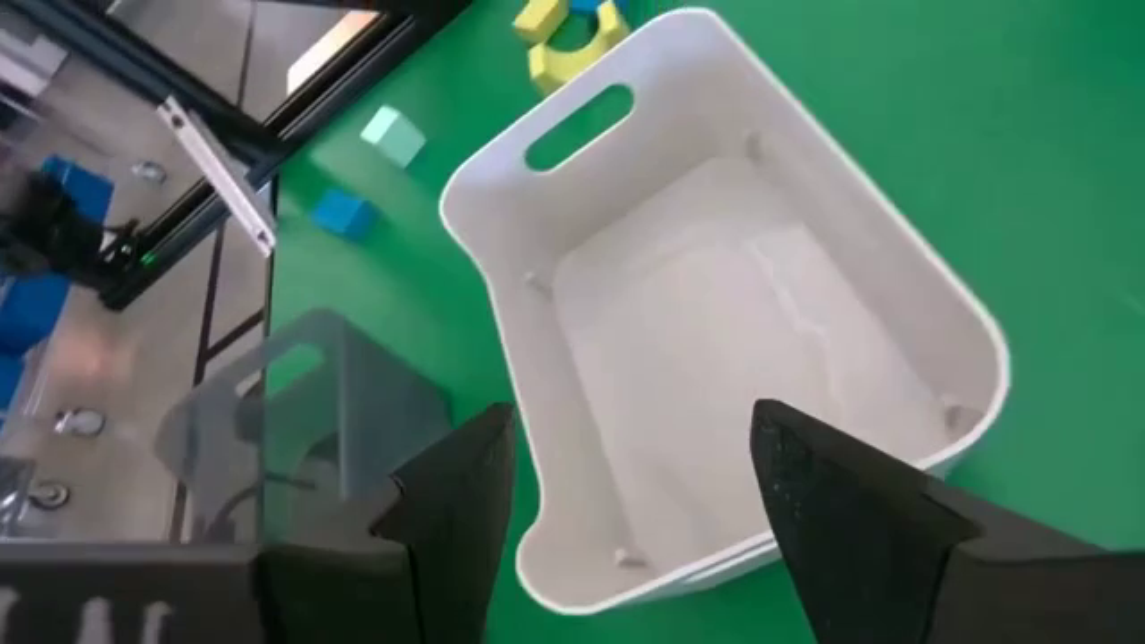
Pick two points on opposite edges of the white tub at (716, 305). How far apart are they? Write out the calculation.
Actual size ≈ 13.5 cm
Edges: (531, 447), (877, 186)
Size in the image = sqrt((877 - 531)^2 + (447 - 186)^2) = 433 px
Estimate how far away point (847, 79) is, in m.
0.261
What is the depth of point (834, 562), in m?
0.077
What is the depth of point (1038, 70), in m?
0.217
